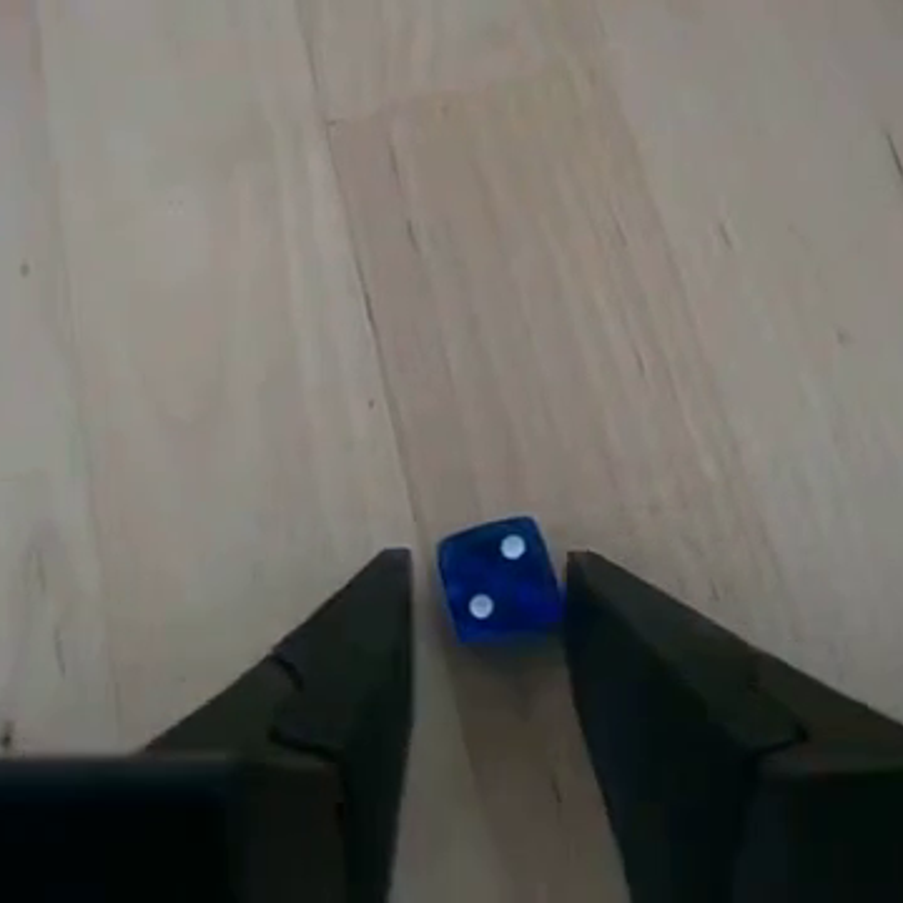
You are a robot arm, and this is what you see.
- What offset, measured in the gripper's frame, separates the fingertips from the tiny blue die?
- 0.1 cm left, 0.4 cm up, 0.6 cm back
